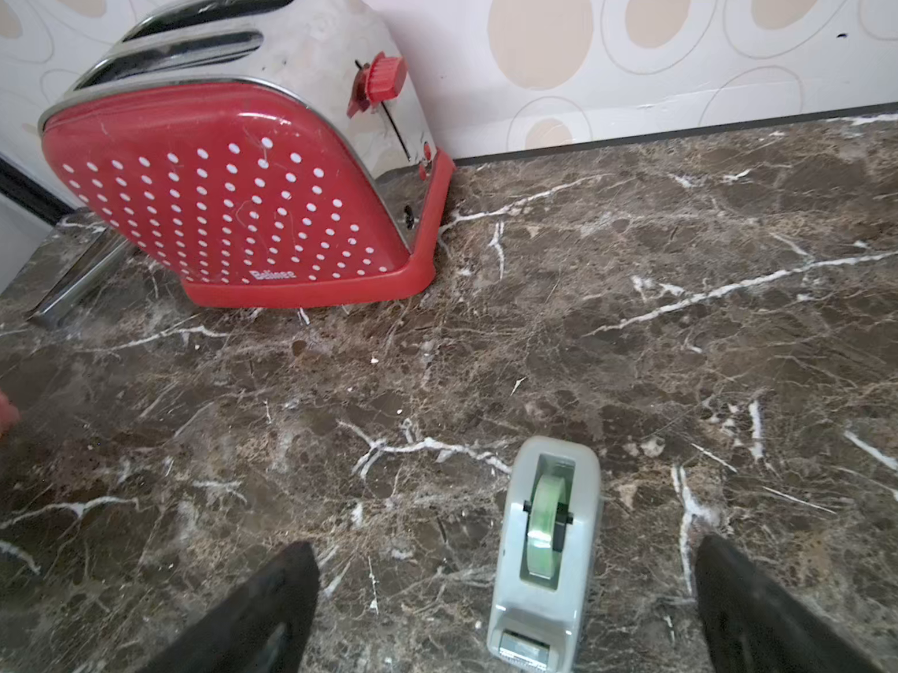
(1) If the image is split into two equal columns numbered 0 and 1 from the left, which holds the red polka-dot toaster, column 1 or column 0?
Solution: Column 0.
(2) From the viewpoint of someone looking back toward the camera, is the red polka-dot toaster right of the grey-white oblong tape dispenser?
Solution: Yes.
